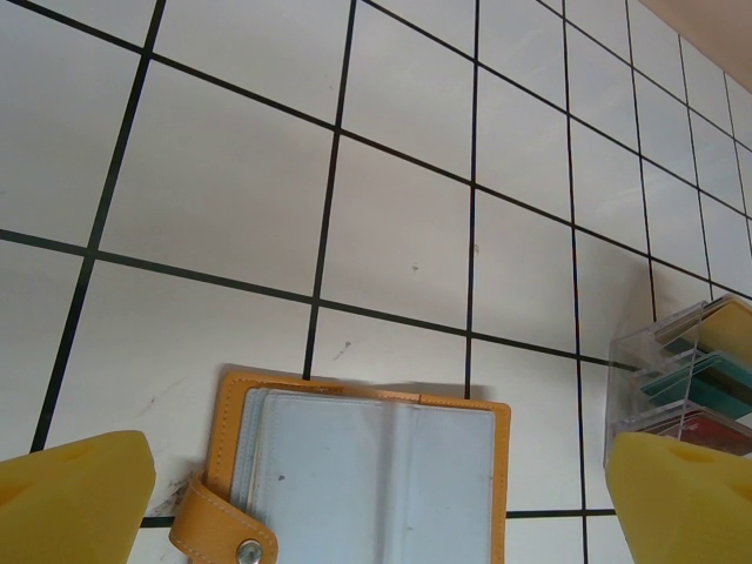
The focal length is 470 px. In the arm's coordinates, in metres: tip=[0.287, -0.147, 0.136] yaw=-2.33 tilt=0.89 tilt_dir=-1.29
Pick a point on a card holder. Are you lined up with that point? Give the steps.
Card holder: pixel (324, 472)
Where the gripper would land, going straight down: (225, 432)
Error right in the picture ~ 0.044 m
Error up in the picture ~ -0.017 m
Picture right, in the arm's axes = (cos(yaw), sin(yaw)) = (cos(-2.33), sin(-2.33)) = (-0.688, -0.725)
Picture up, in the arm's axes = (-sin(yaw), cos(yaw)) = (0.725, -0.688)
Move = error right * picture right + error up * picture up = 0.044 * (-0.688, -0.725) + (-0.017) * (0.725, -0.688) = (-0.043, -0.020) m
New position = tip + move = (0.287, -0.147) + (-0.043, -0.020) = (0.244, -0.167) m
Length of the move = sqrt((-0.043)**2 + (-0.020)**2) = 0.047 m
Lined up (within 0.02 m)? 0.047 >= 0.02, so no
